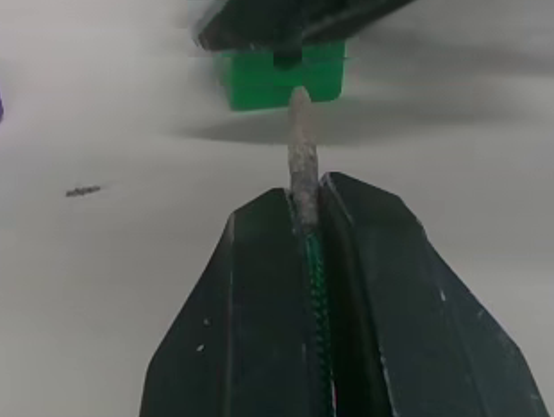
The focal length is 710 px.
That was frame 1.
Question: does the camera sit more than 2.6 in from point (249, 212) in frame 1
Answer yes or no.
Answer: Yes

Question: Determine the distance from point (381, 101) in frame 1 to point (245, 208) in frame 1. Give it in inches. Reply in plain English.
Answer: Approximately 4.1 in.

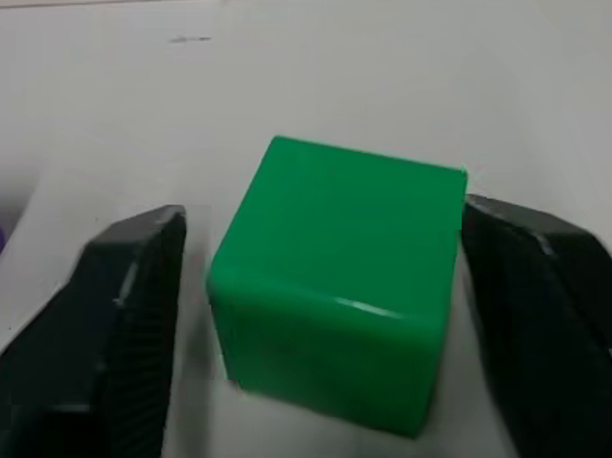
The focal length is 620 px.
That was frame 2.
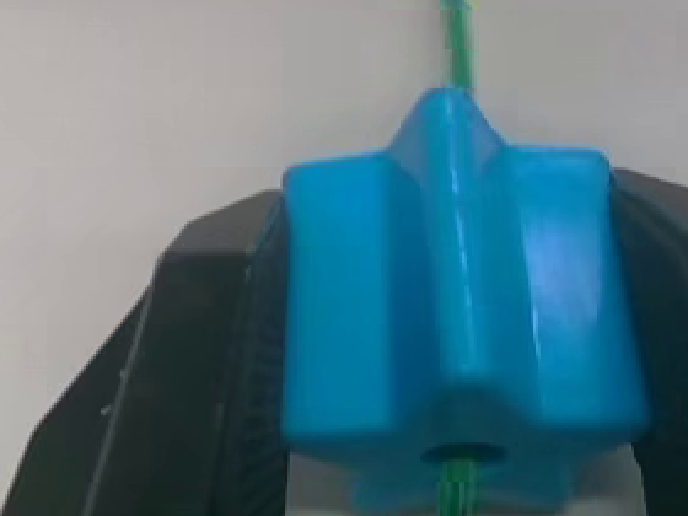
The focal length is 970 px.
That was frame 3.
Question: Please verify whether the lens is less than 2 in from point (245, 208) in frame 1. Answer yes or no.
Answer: No

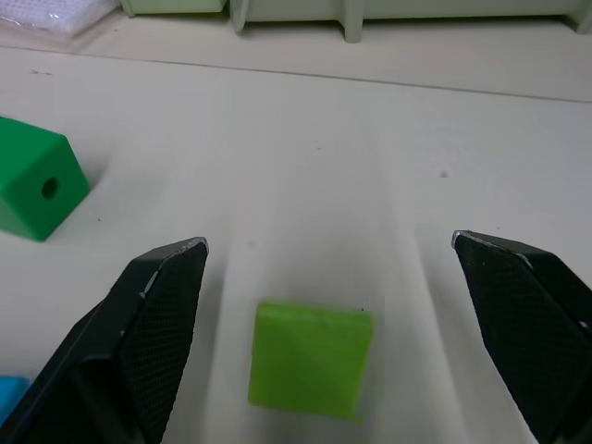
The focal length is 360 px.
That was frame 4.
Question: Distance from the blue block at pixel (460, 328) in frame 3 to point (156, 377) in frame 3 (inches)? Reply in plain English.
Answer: Looks like 0.9 in.

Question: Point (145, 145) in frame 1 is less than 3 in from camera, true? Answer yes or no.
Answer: No

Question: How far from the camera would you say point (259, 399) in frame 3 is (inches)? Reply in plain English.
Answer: Estimated at 3.0 in.

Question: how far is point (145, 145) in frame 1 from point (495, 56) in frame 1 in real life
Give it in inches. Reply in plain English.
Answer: About 4.1 in.

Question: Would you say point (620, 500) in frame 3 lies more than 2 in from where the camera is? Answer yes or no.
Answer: Yes

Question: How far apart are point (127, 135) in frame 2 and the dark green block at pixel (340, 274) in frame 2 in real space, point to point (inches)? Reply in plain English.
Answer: Roughly 3.0 in.

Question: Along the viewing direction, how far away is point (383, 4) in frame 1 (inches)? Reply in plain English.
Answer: Point (383, 4) in frame 1 sits about 6.1 in away.

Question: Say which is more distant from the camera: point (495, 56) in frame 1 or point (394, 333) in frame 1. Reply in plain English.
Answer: Point (495, 56) in frame 1 is further.

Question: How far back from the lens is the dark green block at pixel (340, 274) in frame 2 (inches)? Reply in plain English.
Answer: The depth is 2.9 in.

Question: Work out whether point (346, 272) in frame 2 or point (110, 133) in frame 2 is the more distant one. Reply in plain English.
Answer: Point (110, 133) in frame 2, I'd say.

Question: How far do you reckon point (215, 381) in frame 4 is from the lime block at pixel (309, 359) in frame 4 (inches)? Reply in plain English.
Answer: Looks like 1.0 in.

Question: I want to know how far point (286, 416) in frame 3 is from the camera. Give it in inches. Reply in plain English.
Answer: About 3.3 in from the camera.

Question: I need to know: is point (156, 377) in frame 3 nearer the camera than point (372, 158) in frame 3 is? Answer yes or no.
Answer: Yes

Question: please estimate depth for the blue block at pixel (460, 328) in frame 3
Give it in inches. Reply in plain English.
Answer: 3.0 in or so.

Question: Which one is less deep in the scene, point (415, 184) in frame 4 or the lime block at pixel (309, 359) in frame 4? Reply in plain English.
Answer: The lime block at pixel (309, 359) in frame 4.

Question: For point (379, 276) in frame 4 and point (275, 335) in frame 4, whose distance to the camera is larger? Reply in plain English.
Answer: Point (379, 276) in frame 4 lies farther out.

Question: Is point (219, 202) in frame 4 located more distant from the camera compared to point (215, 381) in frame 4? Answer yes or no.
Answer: Yes

